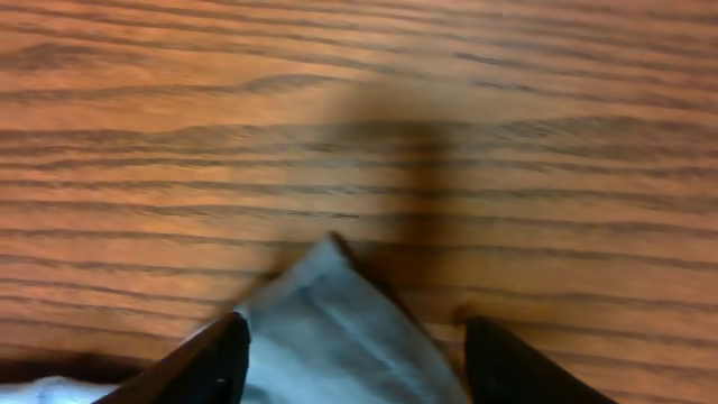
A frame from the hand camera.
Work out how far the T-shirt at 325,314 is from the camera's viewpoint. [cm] Approximately 10.5 centimetres.
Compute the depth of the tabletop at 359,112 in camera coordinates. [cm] Approximately 10.0 centimetres.
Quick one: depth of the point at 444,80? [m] Approximately 0.097 metres.
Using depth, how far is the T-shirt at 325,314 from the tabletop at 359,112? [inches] Approximately 2.3 inches.
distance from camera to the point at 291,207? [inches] Approximately 4.2 inches.
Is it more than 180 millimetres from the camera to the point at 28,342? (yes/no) No.
